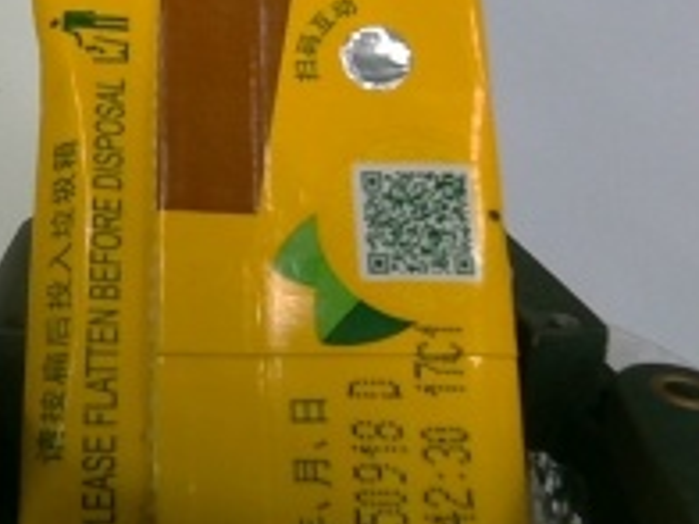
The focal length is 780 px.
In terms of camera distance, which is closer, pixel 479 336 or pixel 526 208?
pixel 479 336

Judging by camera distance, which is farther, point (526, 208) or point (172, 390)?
point (526, 208)

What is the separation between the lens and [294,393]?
0.074 m

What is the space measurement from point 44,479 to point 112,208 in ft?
0.088

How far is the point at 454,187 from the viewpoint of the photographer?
7.9 centimetres

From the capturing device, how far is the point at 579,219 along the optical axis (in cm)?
29.9

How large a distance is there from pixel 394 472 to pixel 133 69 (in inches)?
1.85

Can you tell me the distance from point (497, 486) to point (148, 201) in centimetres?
4.3

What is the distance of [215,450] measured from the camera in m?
0.071

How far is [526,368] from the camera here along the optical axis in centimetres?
8.4

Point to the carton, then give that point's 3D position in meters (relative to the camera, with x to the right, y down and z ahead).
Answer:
(276,308), at (-0.007, 0.004, 0.075)

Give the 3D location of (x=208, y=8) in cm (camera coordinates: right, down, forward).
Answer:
(-1.5, -2.6, 7.8)

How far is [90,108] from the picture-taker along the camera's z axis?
0.249 feet

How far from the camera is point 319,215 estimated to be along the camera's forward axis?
7.7 centimetres

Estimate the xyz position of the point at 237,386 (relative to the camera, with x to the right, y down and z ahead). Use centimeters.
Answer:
(-1.1, 1.2, 7.3)

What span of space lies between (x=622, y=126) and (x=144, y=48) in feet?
0.861

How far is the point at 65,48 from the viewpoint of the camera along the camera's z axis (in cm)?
7.6
